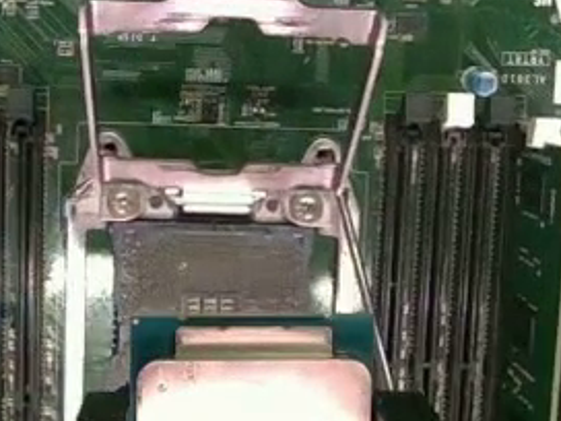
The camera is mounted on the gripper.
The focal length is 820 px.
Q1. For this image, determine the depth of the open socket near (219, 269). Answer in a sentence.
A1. The open socket near (219, 269) sits about 21.5 centimeters away.

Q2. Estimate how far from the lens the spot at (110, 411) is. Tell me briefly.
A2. Around 13.9 centimeters.

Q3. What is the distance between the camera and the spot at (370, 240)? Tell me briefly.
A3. Around 22.1 centimeters.

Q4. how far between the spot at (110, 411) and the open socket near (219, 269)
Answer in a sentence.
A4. That's roughly 7.9 centimeters.

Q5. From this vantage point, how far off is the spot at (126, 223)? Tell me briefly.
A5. About 21.0 centimeters.

